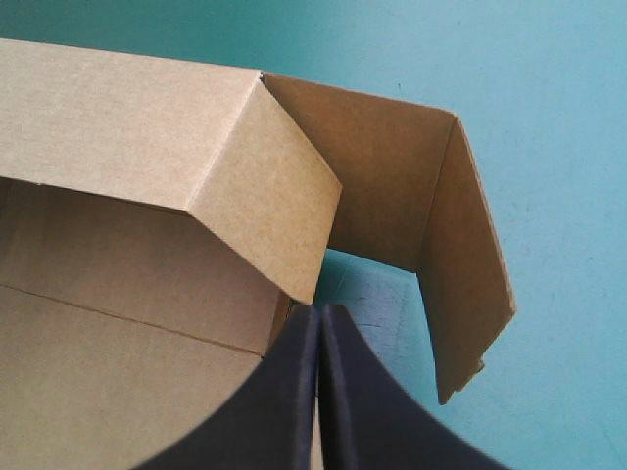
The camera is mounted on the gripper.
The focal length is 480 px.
The z-distance from the camera to the surface at (116, 334) is 13.1 in.
Behind the surface at (580, 392), at a greater camera distance, sits the surface at (439, 80), by 3.8 in.
The z-distance from the camera to the surface at (510, 358) is 14.6 in.
Relative to the camera, the surface at (124, 452) sits at a depth of 12.1 in.
The z-distance from the camera to the surface at (181, 358) is 12.7 in.
The surface at (80, 324) appears at a camera distance of 13.3 in.
The Euclidean distance from the surface at (510, 358) to the surface at (80, 324) measures 12.4 in.
